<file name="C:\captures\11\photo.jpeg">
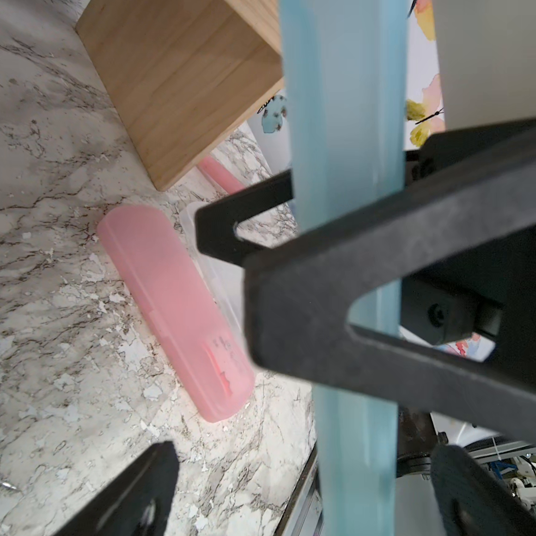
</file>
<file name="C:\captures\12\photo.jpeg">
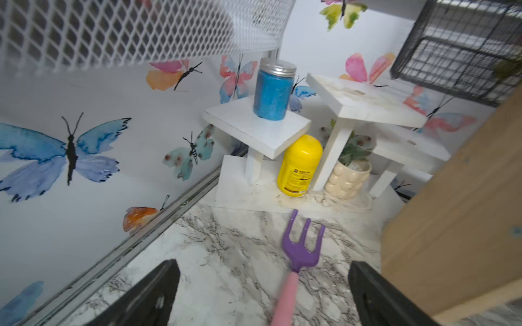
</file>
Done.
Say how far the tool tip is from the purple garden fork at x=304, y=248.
Approximately 26.2cm.

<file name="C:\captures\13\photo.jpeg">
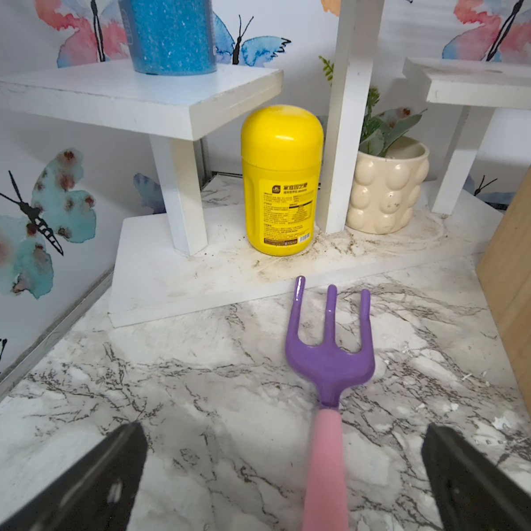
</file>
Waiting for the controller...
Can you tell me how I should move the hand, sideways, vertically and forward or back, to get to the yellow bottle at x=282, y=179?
0.1cm left, 3.9cm up and 19.4cm forward to reach the yellow bottle at x=282, y=179.

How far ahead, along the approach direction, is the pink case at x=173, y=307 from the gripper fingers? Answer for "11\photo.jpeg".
Close to 19.3cm.

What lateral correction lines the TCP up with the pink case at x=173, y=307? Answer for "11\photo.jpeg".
12.5cm left, roughly.

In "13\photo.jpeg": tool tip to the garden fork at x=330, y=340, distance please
The garden fork at x=330, y=340 is 15.3cm away.

